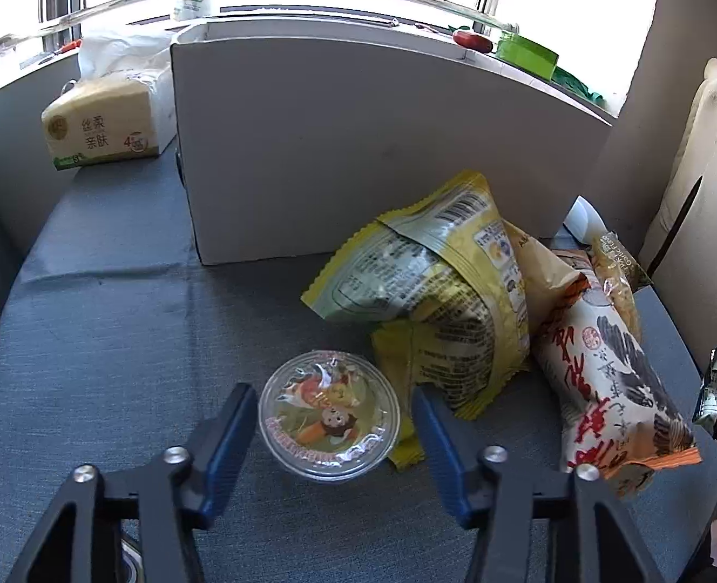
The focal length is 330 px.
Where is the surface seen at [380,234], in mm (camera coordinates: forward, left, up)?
(131, -9, 23)

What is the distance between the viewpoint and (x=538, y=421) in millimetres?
144

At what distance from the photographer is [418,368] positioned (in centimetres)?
12.1

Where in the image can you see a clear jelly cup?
(327,415)

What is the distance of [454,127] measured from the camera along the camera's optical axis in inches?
5.78

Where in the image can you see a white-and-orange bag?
(611,377)

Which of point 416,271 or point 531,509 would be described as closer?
point 531,509

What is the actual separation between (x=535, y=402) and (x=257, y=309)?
15.3 centimetres

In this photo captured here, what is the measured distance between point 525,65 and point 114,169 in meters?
0.550

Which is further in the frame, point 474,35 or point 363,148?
point 474,35

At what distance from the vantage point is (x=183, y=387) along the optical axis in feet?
0.409

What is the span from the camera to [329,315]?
127mm

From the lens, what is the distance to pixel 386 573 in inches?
3.57

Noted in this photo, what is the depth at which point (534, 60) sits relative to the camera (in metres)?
0.358

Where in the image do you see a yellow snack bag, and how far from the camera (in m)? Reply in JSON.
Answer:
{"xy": [430, 292], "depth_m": 0.109}

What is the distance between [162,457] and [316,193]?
0.131 m

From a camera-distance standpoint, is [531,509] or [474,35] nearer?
[531,509]

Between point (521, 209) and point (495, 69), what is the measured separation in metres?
0.186

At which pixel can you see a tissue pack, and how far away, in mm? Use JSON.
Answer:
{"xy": [98, 128], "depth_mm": 204}

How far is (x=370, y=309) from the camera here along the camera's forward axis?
0.380 ft

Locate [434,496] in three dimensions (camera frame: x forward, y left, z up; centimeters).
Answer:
(11.5, -3.3, -8.3)

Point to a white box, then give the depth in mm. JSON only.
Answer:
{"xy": [370, 145], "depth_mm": 144}
